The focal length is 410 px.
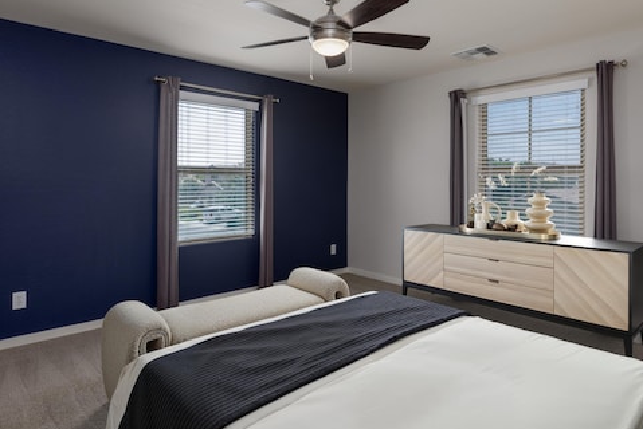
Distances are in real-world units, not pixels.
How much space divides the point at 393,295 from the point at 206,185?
8.35 ft

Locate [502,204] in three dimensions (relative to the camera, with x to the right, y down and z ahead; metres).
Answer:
(1.88, -0.12, 4.41)

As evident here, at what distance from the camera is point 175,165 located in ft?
13.0

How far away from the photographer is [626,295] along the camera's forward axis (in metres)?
3.09

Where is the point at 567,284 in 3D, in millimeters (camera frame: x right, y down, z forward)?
(1893, 535, 3346)

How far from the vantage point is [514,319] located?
4.05 meters

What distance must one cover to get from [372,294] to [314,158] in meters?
2.94

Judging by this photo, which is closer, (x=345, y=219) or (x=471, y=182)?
(x=471, y=182)

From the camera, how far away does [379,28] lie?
3.30m

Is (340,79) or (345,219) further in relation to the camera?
(345,219)

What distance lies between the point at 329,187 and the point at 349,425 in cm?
442

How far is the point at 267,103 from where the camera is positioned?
4.60m

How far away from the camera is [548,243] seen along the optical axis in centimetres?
345

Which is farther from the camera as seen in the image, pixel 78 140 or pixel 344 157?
pixel 344 157

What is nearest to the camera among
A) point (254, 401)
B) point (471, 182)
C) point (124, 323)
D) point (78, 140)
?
point (254, 401)

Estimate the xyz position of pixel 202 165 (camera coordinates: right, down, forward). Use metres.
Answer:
(-1.28, -0.53, 4.30)

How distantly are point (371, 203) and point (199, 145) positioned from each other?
2.41 meters

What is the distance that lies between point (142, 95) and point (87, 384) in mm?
2511

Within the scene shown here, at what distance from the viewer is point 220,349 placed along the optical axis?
1.78 meters

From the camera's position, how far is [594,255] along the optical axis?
126 inches

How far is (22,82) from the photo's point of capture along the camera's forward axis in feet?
10.2

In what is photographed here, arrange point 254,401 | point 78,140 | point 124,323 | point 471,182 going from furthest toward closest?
point 471,182 > point 78,140 > point 124,323 > point 254,401

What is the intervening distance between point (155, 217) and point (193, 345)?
2.42 metres
